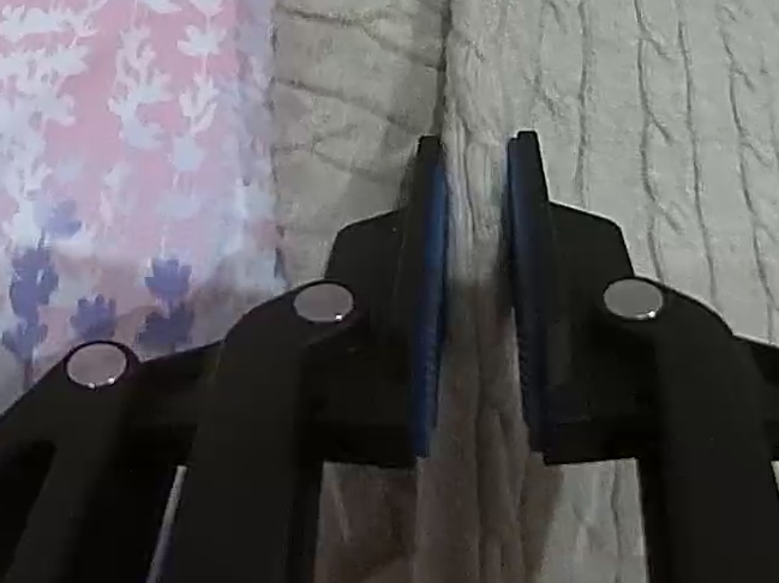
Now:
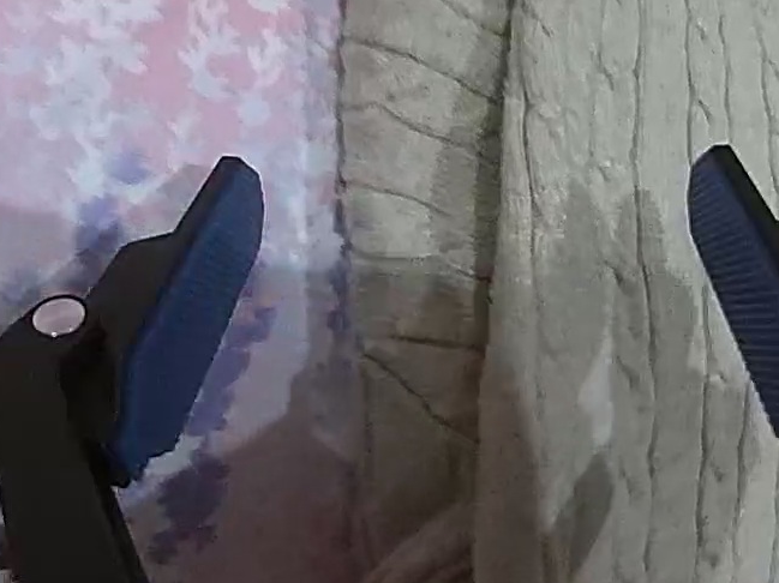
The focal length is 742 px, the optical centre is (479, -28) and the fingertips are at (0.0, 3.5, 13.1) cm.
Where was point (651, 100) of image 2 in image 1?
[598, 124]
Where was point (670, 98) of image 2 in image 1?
[621, 121]
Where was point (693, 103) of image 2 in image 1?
[648, 124]
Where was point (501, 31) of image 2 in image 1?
[436, 63]
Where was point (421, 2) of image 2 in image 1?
[347, 38]
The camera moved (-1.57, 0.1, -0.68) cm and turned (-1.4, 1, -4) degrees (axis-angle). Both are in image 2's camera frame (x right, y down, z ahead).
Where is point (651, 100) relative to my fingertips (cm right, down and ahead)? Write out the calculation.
Same point in image 1: (598, 124)
Lens distortion: small
With the camera's turn undone = (598, 124) rotated by (1.4, -1, 4) degrees = (574, 112)
Parallax in x = 574 − 651 = -77 px
Pixels from centre = 574 − 479 = 95 px
Depth = (focal length × move right − pixels from centre × move ahead) ÷ parallax = (742 × (-1.57) − 95 × (-0.68)) ÷ (-77) = (-1164.94 − (-64.6)) ÷ (-77) = -1100.34 ÷ (-77) = 14.3 cm
Right of the camera = (x − centre x) × depth ÷ focal length = (651 − 479) × 14.3 ÷ 742 = 3.3 cm
Down from the camera = (y − centre y) × depth ÷ focal length = (100 − (-28)) × 14.3 ÷ 742 = 2.5 cm
Offset = (right, down, depth) − fingertips = (3.3, 2.5, 14.3) − (0.0, 3.5, 13.1) = (3.3, -1.0, 1.2) cm
Between the fingers? maybe
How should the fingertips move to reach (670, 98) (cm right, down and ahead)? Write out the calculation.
Same point in image 1: (621, 121)
Lens distortion: small
With the camera's turn undone = (621, 121) rotated by (1.4, -1, 4) degrees = (597, 111)
Parallax in x = 597 − 670 = -73 px
Pixels from centre = 597 − 479 = 118 px
Depth = (focal length × move right − pixels from centre × move ahead) ÷ parallax = (742 × (-1.57) − 118 × (-0.68)) ÷ (-73) = (-1164.94 − (-80.24)) ÷ (-73) = -1084.7 ÷ (-73) = 14.9 cm
Right of the camera = (x − centre x) × depth ÷ focal length = (670 − 479) × 14.9 ÷ 742 = 3.8 cm
Down from the camera = (y − centre y) × depth ÷ focal length = (98 − (-28)) × 14.9 ÷ 742 = 2.5 cm
Offset = (right, down, depth) − fingertips = (3.8, 2.5, 14.9) − (0.0, 3.5, 13.1) = (3.8, -1.0, 1.8) cm
Between the fingers? no
